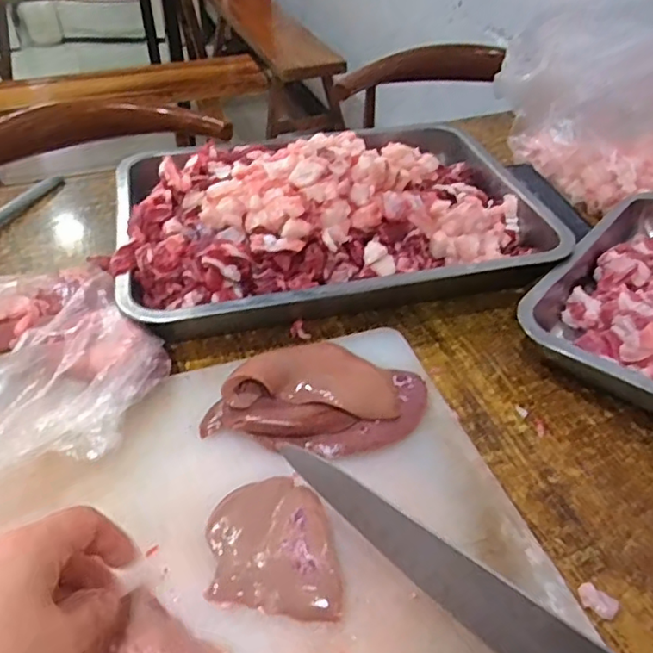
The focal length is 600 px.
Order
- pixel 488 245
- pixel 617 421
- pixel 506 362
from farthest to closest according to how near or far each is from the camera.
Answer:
pixel 488 245 > pixel 506 362 > pixel 617 421

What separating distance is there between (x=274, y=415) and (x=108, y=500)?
0.11 metres

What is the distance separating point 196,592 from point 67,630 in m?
0.10

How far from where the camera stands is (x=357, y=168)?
522 millimetres

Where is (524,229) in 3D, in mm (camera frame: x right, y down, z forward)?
(190, -93, 575)

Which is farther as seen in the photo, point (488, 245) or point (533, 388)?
point (488, 245)

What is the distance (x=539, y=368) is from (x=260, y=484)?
9.50 inches

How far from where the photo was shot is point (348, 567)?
0.33m

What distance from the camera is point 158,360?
42.4 centimetres

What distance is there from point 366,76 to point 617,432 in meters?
0.83

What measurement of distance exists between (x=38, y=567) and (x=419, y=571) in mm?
173

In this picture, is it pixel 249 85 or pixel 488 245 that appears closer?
pixel 488 245

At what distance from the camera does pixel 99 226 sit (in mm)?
623

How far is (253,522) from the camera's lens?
0.35m

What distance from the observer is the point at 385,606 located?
0.32 m

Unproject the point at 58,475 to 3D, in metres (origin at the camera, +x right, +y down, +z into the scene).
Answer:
(-0.170, 0.094, 0.378)

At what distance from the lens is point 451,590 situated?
11.27 inches

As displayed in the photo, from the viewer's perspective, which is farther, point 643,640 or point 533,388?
point 533,388

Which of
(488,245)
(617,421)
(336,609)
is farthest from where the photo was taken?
(488,245)

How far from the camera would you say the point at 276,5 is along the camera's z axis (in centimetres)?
255.9

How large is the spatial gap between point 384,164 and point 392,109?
1330 mm

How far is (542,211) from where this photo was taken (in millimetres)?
559

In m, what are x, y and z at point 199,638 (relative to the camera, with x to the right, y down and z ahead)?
(-0.065, 0.159, 0.304)
